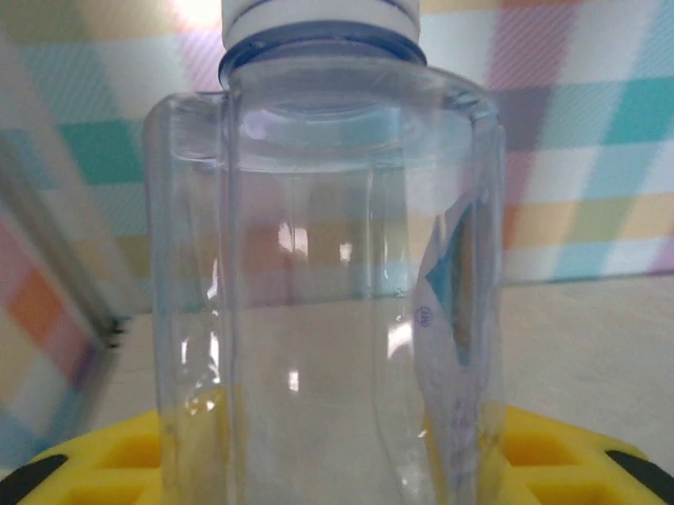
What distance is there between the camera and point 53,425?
589 mm

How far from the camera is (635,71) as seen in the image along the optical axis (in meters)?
0.49

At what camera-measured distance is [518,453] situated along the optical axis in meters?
0.07

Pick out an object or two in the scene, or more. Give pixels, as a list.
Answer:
- clear plastic bottle [316, 263]

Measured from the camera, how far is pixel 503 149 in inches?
21.58

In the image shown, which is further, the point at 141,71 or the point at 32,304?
the point at 32,304

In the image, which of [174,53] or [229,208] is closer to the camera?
[229,208]

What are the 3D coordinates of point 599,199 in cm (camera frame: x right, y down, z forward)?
(40.3, -8.2, 61.5)

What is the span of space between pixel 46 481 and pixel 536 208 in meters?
0.67

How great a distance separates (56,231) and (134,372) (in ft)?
0.78

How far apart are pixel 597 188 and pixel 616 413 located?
0.31 metres

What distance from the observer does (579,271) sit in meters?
0.71

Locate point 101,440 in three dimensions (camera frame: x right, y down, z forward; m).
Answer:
(-0.037, 0.030, 0.066)

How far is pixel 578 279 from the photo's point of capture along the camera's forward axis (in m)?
0.72

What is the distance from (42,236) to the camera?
1.886 feet

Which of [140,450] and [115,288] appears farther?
[115,288]

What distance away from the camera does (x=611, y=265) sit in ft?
2.32

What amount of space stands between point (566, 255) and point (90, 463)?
0.76 meters
